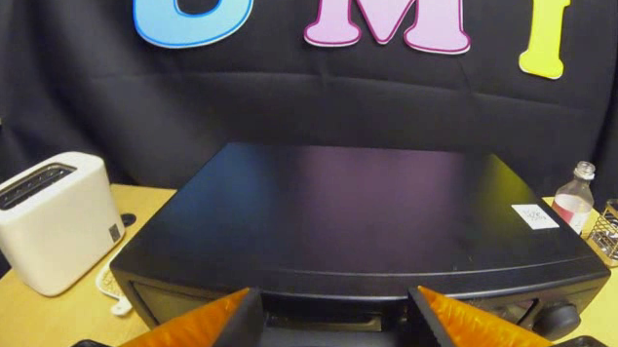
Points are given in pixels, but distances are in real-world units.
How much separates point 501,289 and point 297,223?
0.131 metres

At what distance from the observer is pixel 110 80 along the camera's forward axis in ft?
1.994

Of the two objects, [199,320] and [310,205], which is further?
[310,205]

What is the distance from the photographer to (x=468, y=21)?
53.7cm

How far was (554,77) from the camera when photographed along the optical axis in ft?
1.884

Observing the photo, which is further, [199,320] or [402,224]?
[402,224]

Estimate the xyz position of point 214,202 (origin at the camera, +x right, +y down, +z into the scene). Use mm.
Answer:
(-68, 24, 224)

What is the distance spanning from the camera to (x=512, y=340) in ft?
0.258

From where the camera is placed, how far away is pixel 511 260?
15.8 centimetres

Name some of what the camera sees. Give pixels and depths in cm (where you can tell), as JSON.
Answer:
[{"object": "white toaster", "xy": [55, 219]}, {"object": "bottle", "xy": [575, 196], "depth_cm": 32.0}, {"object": "black toaster oven", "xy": [356, 222], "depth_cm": 20.3}]

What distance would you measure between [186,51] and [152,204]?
385mm

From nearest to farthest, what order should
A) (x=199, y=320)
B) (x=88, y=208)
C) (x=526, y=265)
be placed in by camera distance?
1. (x=199, y=320)
2. (x=526, y=265)
3. (x=88, y=208)

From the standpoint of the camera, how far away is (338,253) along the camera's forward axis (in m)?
0.174

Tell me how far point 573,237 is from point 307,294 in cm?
19.5

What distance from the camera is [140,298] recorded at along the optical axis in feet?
0.534

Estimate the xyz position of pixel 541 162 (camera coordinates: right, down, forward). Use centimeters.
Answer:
(60.0, -3.0, 67.1)

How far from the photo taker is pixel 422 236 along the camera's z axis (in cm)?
18.7

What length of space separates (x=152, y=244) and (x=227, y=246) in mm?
49
